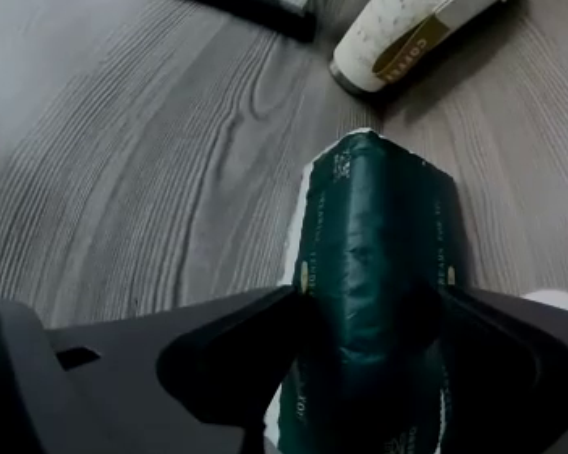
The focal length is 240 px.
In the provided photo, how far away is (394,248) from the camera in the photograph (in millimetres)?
94

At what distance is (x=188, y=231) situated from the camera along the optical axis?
0.481 feet

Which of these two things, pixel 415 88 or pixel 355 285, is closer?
pixel 355 285

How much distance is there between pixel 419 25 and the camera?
0.119 meters

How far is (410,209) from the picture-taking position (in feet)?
0.318

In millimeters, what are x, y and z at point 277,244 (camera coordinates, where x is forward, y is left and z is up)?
(163, 4, -11)

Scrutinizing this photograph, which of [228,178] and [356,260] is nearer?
[356,260]

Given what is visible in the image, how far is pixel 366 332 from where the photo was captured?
86 mm

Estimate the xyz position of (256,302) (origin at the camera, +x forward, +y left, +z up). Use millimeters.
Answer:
(83, 9, -24)

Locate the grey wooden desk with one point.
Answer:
(104, 188)

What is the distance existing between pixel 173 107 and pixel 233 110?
0.135 feet

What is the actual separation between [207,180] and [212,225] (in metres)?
0.028

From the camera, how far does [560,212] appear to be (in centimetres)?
6.8

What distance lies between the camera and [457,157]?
0.135 meters

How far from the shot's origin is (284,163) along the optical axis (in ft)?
0.583

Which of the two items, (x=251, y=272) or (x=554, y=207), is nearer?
(x=554, y=207)

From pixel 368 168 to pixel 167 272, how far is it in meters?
0.117

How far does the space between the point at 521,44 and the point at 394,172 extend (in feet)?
0.478
